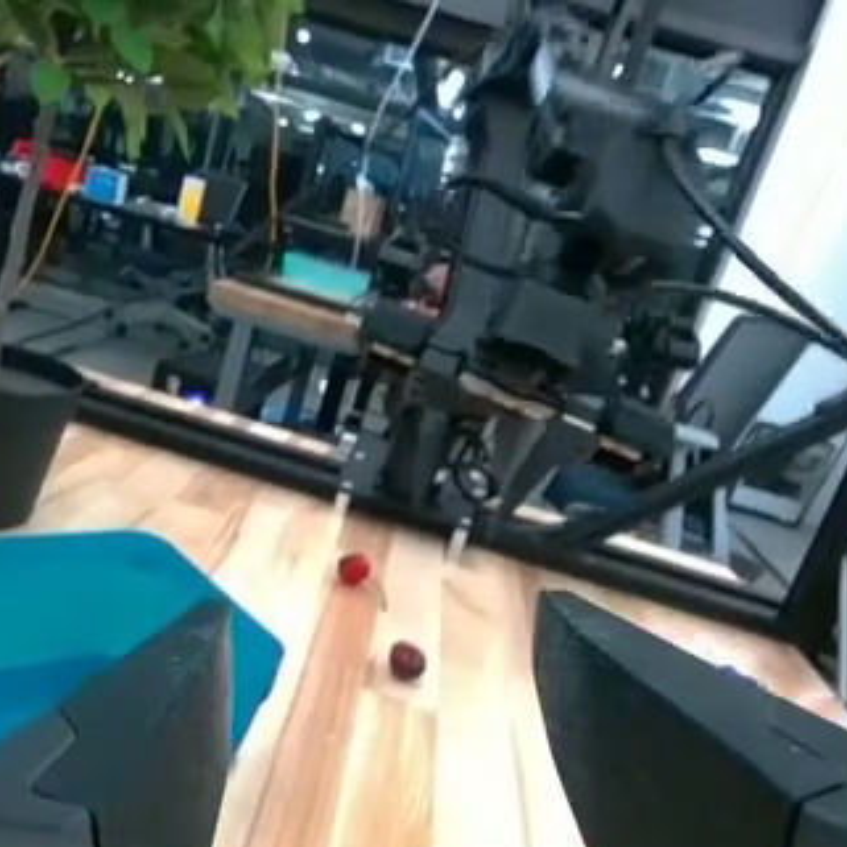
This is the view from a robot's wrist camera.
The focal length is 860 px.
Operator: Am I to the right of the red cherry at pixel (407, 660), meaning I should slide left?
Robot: no
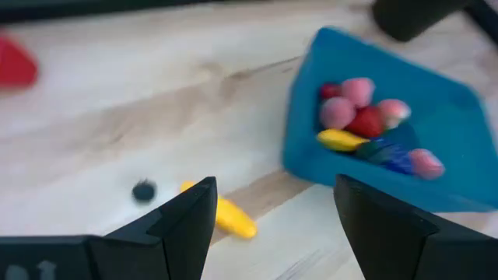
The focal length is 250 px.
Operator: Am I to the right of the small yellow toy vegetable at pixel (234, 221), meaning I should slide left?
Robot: yes
